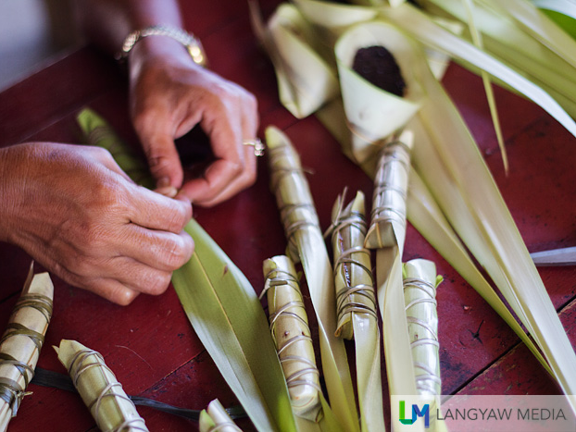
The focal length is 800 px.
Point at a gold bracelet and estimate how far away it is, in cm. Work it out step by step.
Pixel: (170, 33)
Edge pixels: (126, 38), (202, 45)
Size in the image = sqrt((202 - 126)^2 + (45 - 38)^2) = 76 px
Actual size ≈ 5.6 cm
Depth = focal length * actual size / size in the image = 800 * 5.6 / 76 = 58.9 cm
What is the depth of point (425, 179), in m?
0.536
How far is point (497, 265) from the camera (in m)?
0.482
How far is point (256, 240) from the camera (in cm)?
51.6
